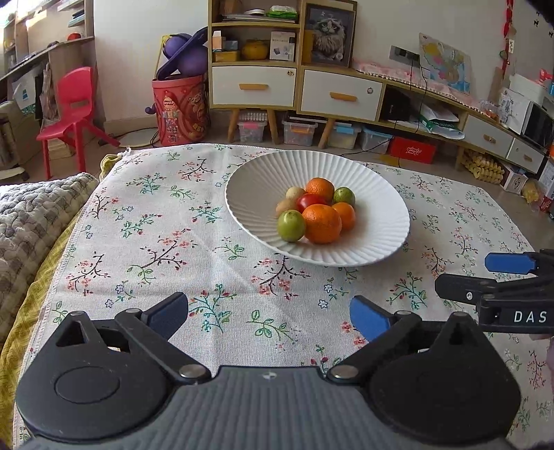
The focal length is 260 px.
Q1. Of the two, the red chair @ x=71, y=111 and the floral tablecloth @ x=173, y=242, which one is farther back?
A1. The red chair sits farther back.

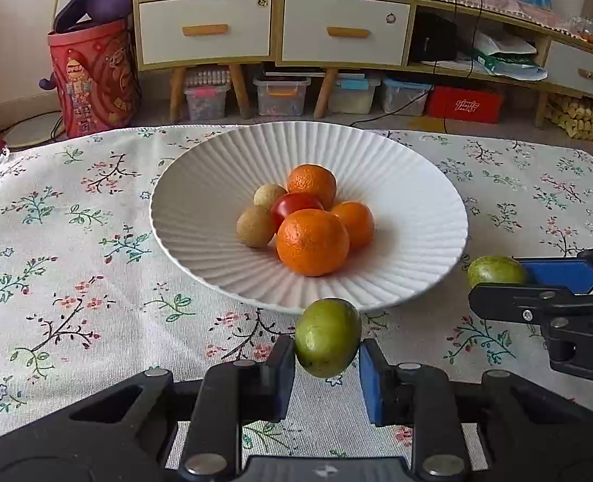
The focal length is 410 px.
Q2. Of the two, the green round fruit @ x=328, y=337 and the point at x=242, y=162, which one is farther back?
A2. The point at x=242, y=162 sits farther back.

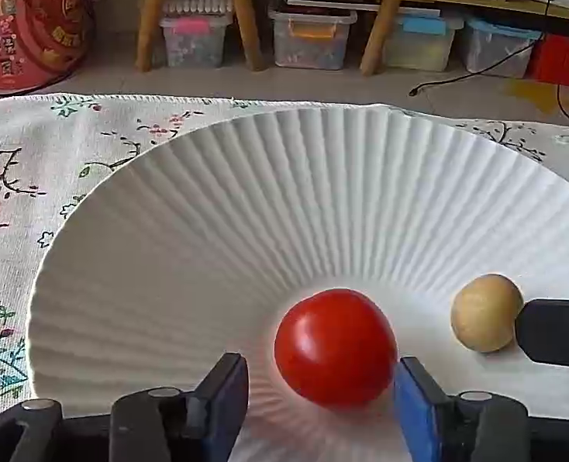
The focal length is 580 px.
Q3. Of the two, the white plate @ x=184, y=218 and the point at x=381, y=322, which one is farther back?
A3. The white plate @ x=184, y=218 sits farther back.

